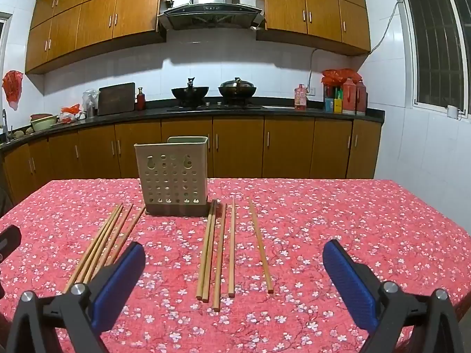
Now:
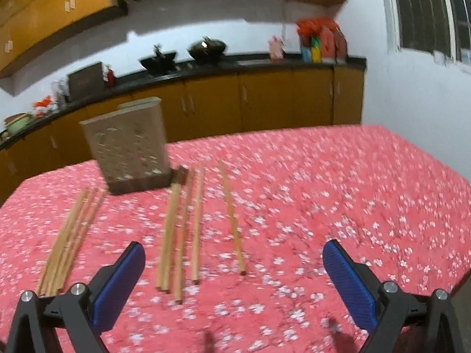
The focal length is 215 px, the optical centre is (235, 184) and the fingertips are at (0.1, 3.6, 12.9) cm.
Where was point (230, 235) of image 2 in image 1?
[259, 262]
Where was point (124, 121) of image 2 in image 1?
[177, 152]
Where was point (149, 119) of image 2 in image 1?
[199, 154]
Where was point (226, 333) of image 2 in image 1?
[254, 336]
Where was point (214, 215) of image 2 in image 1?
[246, 245]
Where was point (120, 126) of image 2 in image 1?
[172, 155]
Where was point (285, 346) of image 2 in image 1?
[302, 349]
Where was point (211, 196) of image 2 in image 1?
[243, 229]
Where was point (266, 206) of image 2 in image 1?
[289, 242]
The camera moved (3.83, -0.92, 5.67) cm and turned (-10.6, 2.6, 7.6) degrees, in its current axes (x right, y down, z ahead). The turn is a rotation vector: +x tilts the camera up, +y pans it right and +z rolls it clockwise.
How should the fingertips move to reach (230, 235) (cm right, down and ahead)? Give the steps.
In image 1: (259, 262)
Lens distortion: too large to triangulate
Estimated depth ≈ 25.1 cm
Right of the camera ≈ -0.6 cm
Down from the camera ≈ 6.2 cm
From the fingertips = (right, down, depth) - fingertips = (-0.6, 6.2, 25.1) - (0.1, 3.6, 12.9) = (-0.7, 2.6, 12.2) cm
Between the fingers? no
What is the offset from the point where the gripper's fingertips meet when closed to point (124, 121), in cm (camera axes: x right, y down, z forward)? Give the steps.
In image 1: (177, 152)
Lens distortion: too large to triangulate
Estimated depth ≈ 28.2 cm
Right of the camera ≈ -16.6 cm
Down from the camera ≈ -9.4 cm
From the fingertips = (right, down, depth) - fingertips = (-16.6, -9.4, 28.2) - (0.1, 3.6, 12.9) = (-16.7, -13.0, 15.3) cm
Between the fingers? no
